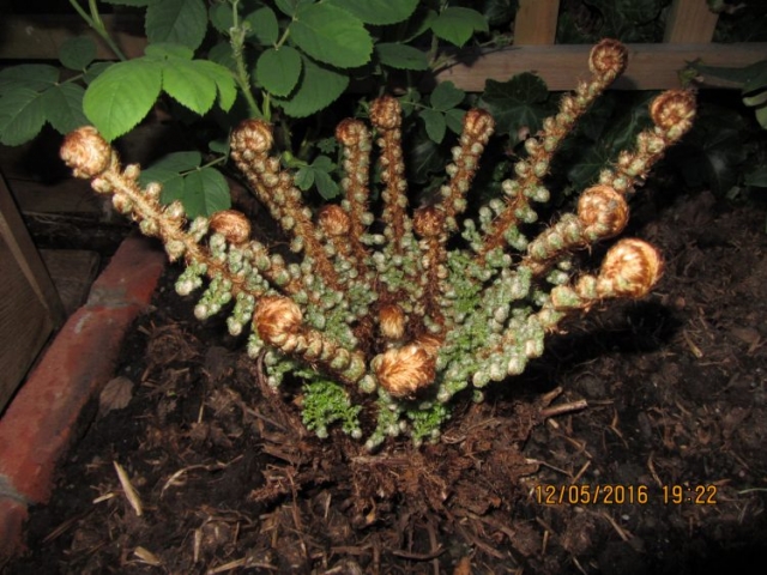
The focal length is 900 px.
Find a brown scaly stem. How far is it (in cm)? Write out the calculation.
Location: (188, 247)
Edge pixels: (68, 137), (358, 379)
Size in pixels = sqrt((358 - 68)^2 + (379 - 137)^2) = 378 px
Physical size ≈ 23.4 cm
Depth = focal length * physical size / size in pixels = 900 * 23.4 / 378 = 55.7 cm
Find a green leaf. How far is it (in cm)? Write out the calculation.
Location: (122, 98)
Edge pixels: (94, 125), (156, 61)
Size in pixels = sqrt((156 - 94)^2 + (125 - 61)^2) = 89 px
Physical size ≈ 5.9 cm
Depth = focal length * physical size / size in pixels = 900 * 5.9 / 89 = 59.7 cm
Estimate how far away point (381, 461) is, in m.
0.73
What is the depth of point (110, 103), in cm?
59.2
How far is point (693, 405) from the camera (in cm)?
84.4
